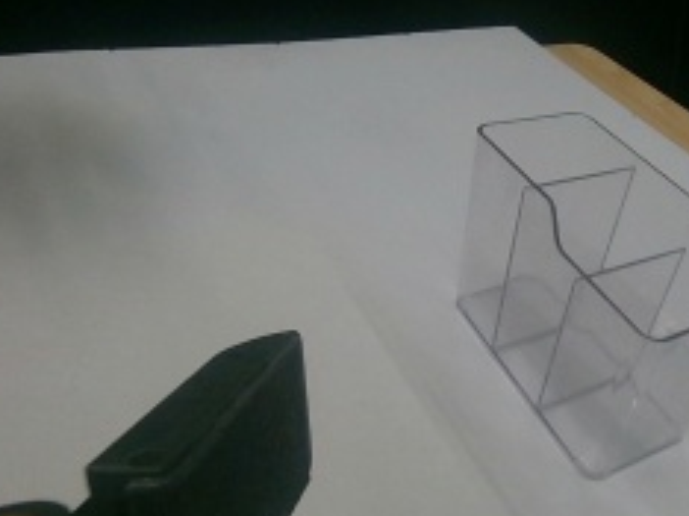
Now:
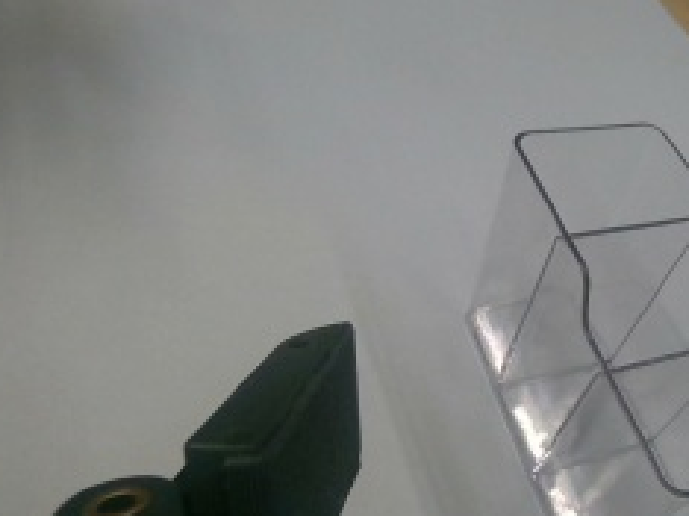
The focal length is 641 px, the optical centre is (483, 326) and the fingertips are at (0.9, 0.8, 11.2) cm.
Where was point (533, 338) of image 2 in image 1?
[514, 311]
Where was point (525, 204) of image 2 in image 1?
[492, 180]
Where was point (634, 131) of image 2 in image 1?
[569, 118]
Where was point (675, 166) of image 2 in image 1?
[605, 137]
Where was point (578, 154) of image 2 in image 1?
[531, 135]
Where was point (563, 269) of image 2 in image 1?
[534, 212]
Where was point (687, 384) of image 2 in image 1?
[659, 283]
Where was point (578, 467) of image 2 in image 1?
[573, 398]
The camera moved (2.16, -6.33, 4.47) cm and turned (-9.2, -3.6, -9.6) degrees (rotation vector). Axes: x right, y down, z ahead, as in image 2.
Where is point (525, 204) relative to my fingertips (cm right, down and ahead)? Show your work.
Match in image 1: (492, 180)
Lens distortion: small
Corrected for the turn = (492, 180) rotated by (9.2, 3.6, 9.6) degrees = (568, 74)
Disparity in y = 74 − 204 = -130 px
Pixels from centre = 74 − 326 = -252 px
Depth = (focal length × move down − pixels from centre × move ahead) ÷ disparity = (641 × (-6.33) − (-252) × 4.47) ÷ (-130) = (-4057.53 − (-1126.44)) ÷ (-130) = -2931.09 ÷ (-130) = 22.5 cm
Right of the camera = (x − centre x) × depth ÷ focal length = (525 − 483) × 22.5 ÷ 641 = 1.5 cm
Down from the camera = (y − centre y) × depth ÷ focal length = (204 − 326) × 22.5 ÷ 641 = -4.3 cm
From the fingertips = (right, down, depth) − fingertips = (1.5, -4.3, 22.5) − (0.9, 0.8, 11.2) = (0.6, -5.1, 11.3) cm
Would closing now pinch that exact spot? no
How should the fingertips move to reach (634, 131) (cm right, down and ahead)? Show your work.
Match in image 1: (569, 118)
Lens distortion: small
Corrected for the turn = (569, 118) rotated by (9.2, 3.6, 9.6) degrees = (663, 17)
Disparity in y = 17 − 131 = -114 px
Pixels from centre = 17 − 326 = -309 px
Depth = (focal length × move down − pixels from centre × move ahead) ÷ disparity = (641 × (-6.33) − (-309) × 4.47) ÷ (-114) = (-4057.53 − (-1381.23)) ÷ (-114) = -2676.3 ÷ (-114) = 23.5 cm
Right of the camera = (x − centre x) × depth ÷ focal length = (634 − 483) × 23.5 ÷ 641 = 5.5 cm
Down from the camera = (y − centre y) × depth ÷ focal length = (131 − 326) × 23.5 ÷ 641 = -7.1 cm
From the fingertips = (right, down, depth) − fingertips = (5.5, -7.1, 23.5) − (0.9, 0.8, 11.2) = (4.6, -7.9, 12.3) cm
Would closing now pinch that exact spot? no
